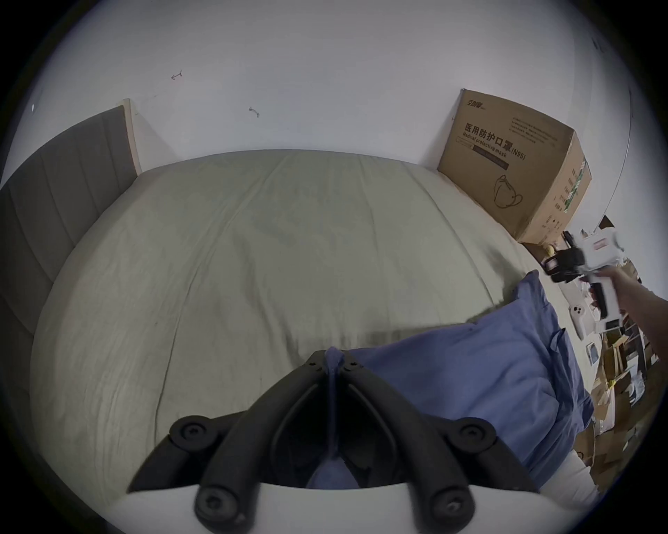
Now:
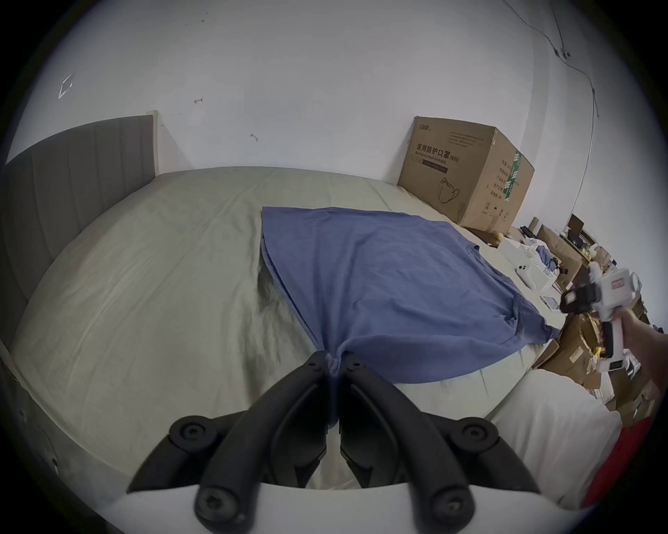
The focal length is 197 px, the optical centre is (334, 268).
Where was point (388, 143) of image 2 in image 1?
[429, 118]
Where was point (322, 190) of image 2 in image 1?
[355, 194]
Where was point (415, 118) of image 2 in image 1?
[463, 91]
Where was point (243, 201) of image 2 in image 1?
[232, 235]
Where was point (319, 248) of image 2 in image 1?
hidden
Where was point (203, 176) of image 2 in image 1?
[187, 174]
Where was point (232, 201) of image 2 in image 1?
[215, 237]
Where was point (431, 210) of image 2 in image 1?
[487, 217]
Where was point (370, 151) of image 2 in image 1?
[408, 128]
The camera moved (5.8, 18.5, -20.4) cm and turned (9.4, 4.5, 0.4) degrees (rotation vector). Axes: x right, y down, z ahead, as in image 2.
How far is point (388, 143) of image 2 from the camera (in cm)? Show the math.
Same point in image 1: (429, 118)
Lens distortion: too large to triangulate
Depth ≈ 104.4 cm
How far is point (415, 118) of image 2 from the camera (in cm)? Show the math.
Same point in image 1: (463, 91)
Lens distortion: too large to triangulate
Depth ≈ 95.8 cm
